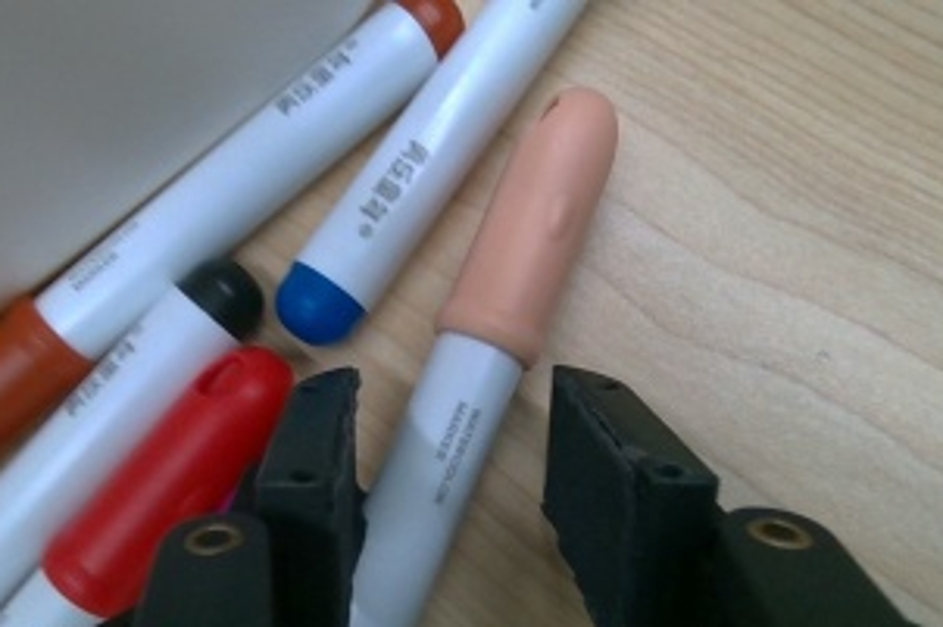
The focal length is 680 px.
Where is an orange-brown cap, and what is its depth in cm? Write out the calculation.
Location: (526, 244)
Opposite edges: (494, 199), (582, 239)
Apparent span = sqrt((582 - 494)**2 + (239 - 199)**2) = 97 px
True span ~ 1.6 cm
Depth = focal length * true span / apparent span = 680 * 1.6 / 97 = 11.2 cm
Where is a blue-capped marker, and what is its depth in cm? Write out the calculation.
Location: (398, 194)
Opposite edges: (387, 131), (458, 182)
Apparent span = sqrt((458 - 387)**2 + (182 - 131)**2) = 87 px
True span ~ 1.4 cm
Depth = focal length * true span / apparent span = 680 * 1.4 / 87 = 10.9 cm
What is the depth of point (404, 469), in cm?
9.9
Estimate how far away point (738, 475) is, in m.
0.106
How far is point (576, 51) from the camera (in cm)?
12.5
